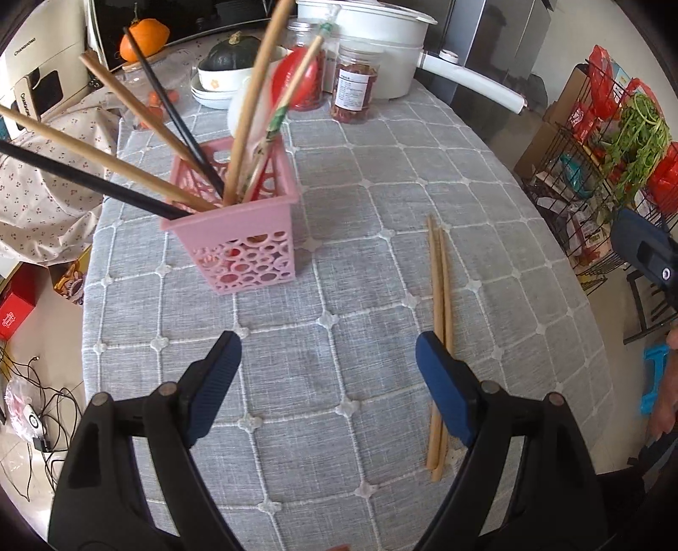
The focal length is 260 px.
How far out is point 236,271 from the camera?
17.8 centimetres

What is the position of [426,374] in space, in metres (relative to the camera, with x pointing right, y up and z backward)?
(0.041, -0.045, -0.096)

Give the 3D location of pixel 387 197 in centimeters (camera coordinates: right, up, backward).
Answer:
(6.4, 7.4, -26.8)

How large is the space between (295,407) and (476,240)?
0.241 meters

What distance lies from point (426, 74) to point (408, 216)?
470 millimetres

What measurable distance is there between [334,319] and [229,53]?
0.392 m

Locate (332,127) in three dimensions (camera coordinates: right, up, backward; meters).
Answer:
(0.006, 0.191, -0.323)

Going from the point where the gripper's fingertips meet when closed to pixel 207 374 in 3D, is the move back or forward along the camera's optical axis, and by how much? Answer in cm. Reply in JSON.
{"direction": "back", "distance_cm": 5.3}

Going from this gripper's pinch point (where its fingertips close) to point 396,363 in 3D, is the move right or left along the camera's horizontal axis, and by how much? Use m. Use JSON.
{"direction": "right", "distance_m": 0.053}

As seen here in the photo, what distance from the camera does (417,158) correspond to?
1.009 ft

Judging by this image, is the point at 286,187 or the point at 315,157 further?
the point at 315,157

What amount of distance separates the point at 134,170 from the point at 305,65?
0.108m

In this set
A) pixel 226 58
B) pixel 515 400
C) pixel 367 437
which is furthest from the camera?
pixel 226 58

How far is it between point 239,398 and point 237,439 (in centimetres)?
3.2

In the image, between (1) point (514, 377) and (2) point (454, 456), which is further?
(1) point (514, 377)

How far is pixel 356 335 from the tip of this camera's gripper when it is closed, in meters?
0.070

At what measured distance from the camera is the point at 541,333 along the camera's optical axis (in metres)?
0.197

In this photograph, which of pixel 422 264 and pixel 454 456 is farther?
pixel 422 264

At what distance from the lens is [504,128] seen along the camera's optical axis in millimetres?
1045

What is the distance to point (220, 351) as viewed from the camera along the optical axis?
9.1cm

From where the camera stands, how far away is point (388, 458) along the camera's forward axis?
148mm

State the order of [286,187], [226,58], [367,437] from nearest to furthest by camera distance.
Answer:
[286,187] → [367,437] → [226,58]

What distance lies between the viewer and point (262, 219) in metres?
0.137

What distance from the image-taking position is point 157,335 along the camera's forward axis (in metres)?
0.178

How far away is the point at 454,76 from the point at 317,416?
50.2 cm

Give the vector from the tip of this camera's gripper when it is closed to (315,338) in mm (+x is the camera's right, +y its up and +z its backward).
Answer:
(-8, -19, -61)

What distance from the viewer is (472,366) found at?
0.603 feet
